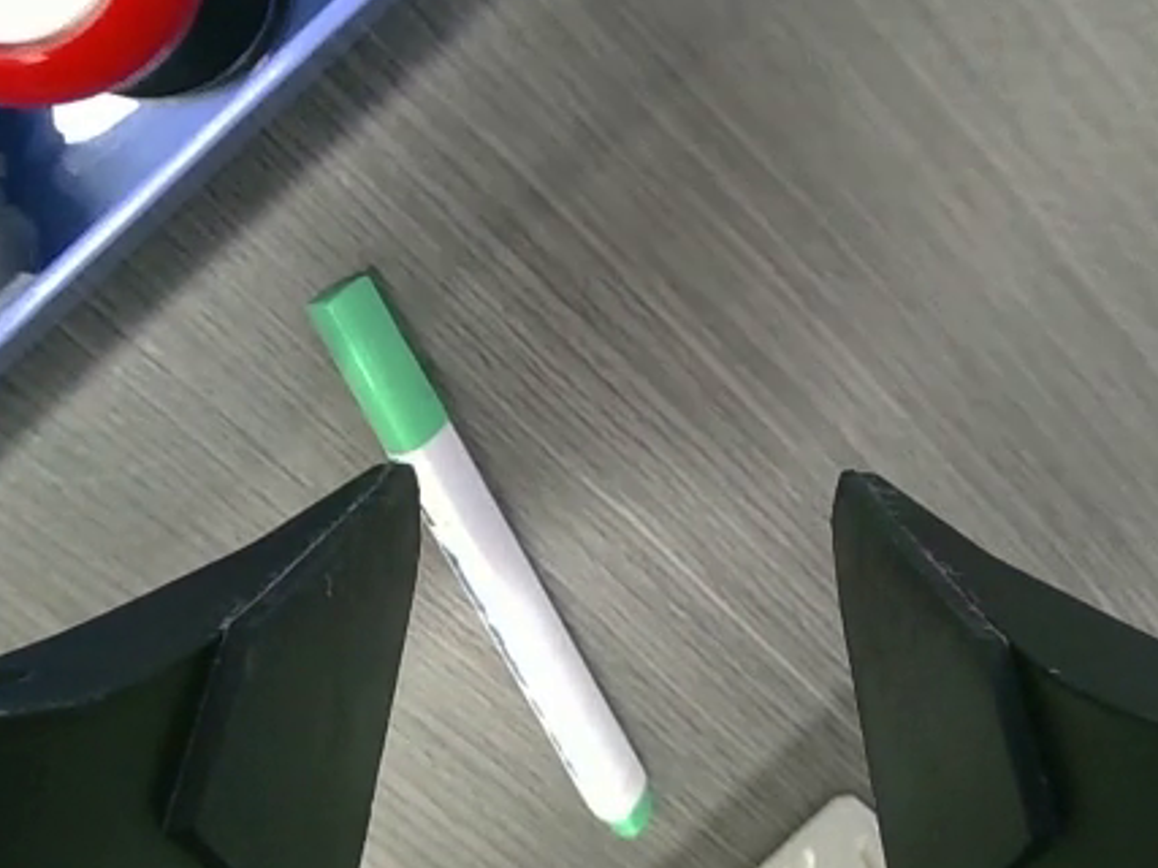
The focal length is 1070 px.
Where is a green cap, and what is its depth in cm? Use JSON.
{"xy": [381, 370], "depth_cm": 18.2}
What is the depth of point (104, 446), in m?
0.187
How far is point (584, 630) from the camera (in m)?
0.211
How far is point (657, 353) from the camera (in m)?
0.200
